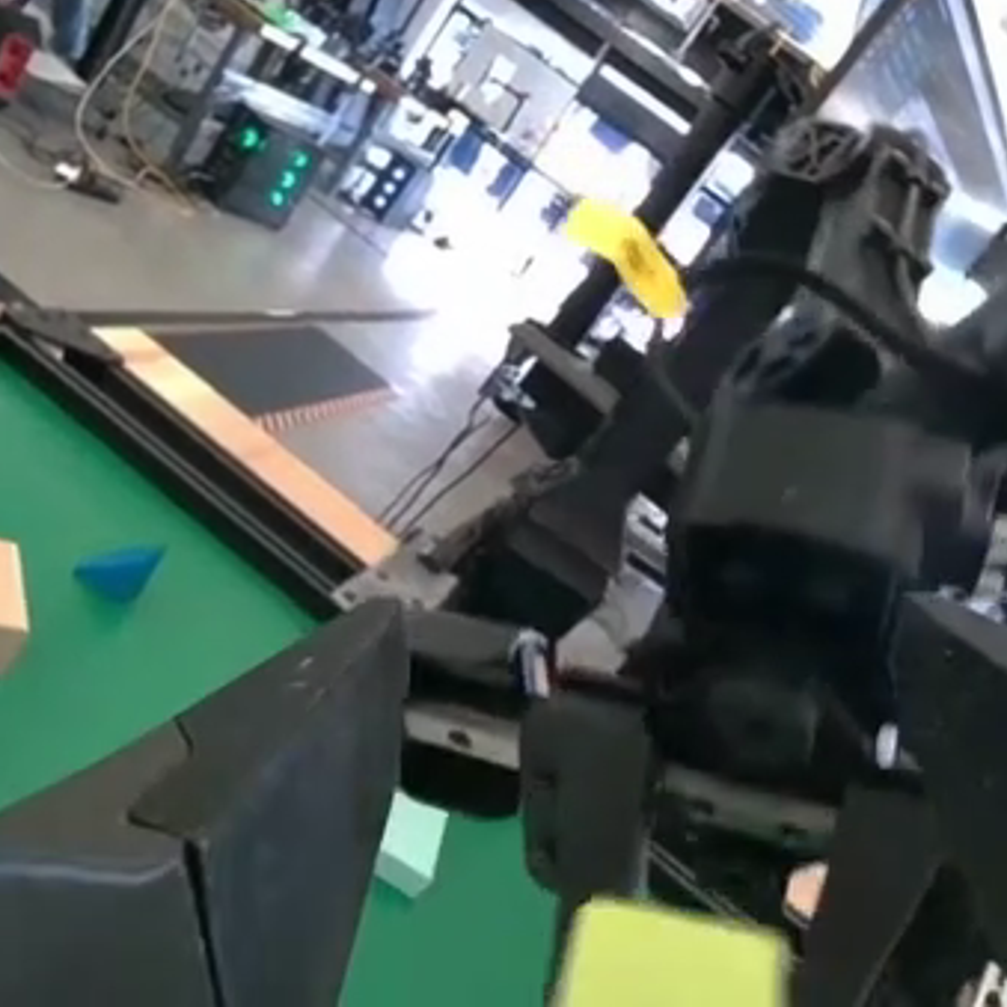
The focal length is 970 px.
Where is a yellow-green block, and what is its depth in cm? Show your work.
Pixel: (652, 957)
Edge pixels: (565, 953), (788, 953)
Span in pixels = 788 - 565 = 223 px
True span ~ 3.2 cm
Depth = focal length * true span / span in pixels = 970 * 3.2 / 223 = 13.9 cm
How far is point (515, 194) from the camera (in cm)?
486.2
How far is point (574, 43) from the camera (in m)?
4.752
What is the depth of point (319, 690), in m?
0.081
